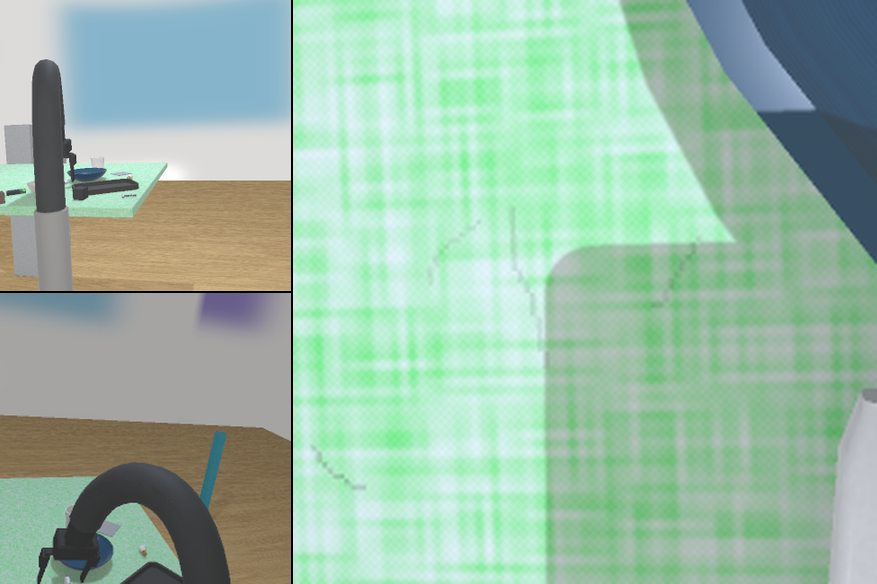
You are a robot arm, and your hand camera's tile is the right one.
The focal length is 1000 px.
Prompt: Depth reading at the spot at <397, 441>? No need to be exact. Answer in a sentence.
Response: It's 112 mm away.

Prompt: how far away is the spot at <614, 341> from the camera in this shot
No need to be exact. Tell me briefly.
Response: Estimated at 106 mm.

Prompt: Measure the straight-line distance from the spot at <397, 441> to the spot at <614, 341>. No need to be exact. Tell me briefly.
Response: approx 27 mm

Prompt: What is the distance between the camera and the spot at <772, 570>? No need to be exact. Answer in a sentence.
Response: It's 104 mm away.

